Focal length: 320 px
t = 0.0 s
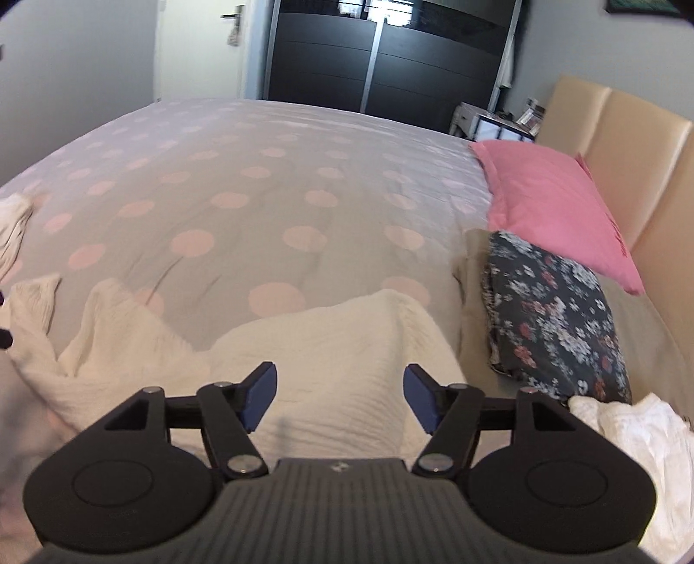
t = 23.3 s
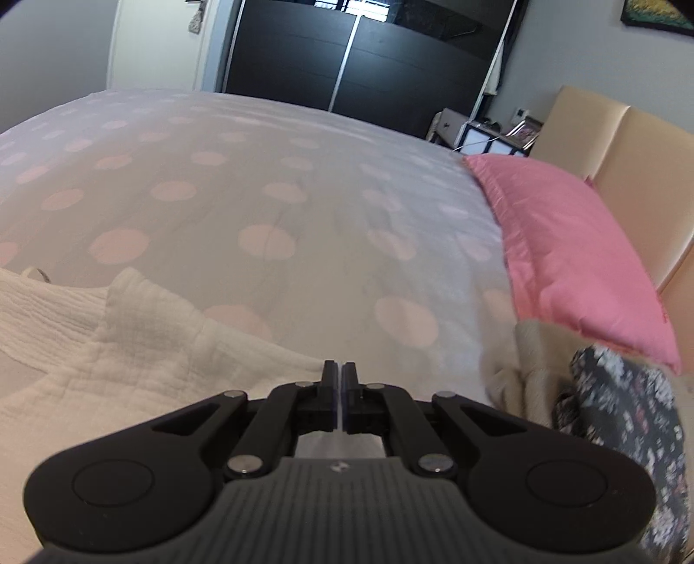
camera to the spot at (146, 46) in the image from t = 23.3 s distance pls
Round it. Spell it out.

one hundred fifty centimetres

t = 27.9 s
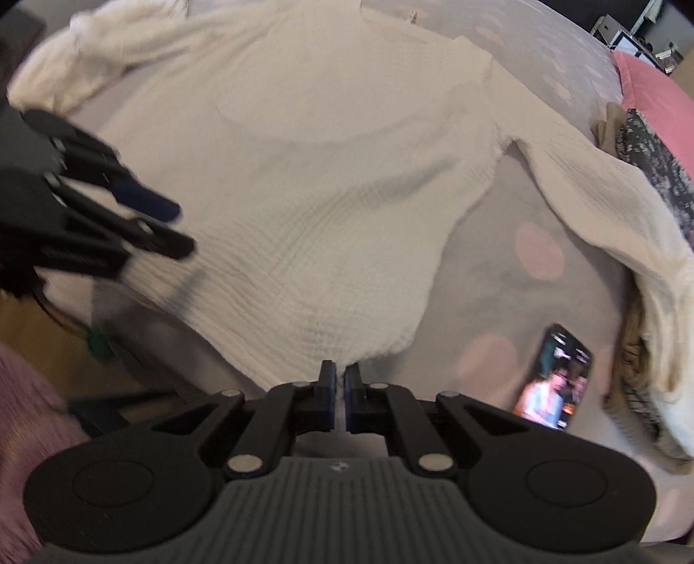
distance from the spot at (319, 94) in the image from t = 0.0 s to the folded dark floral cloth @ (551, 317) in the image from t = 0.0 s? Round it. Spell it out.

two hundred thirty-eight centimetres

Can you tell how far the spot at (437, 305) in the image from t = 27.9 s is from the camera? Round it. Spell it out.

twenty-eight centimetres

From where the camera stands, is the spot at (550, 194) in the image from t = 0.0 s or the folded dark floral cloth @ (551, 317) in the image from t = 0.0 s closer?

the folded dark floral cloth @ (551, 317) in the image from t = 0.0 s

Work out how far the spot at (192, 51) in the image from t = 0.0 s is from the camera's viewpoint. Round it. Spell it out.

one hundred eighty-seven centimetres

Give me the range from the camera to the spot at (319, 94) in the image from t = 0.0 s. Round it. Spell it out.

two hundred thirteen centimetres

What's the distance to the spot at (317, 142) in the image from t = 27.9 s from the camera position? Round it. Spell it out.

thirty-one centimetres

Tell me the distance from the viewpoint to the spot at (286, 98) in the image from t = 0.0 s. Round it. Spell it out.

two hundred seventeen centimetres

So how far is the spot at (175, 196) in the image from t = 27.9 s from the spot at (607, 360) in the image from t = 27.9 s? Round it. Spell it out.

fifty-one centimetres

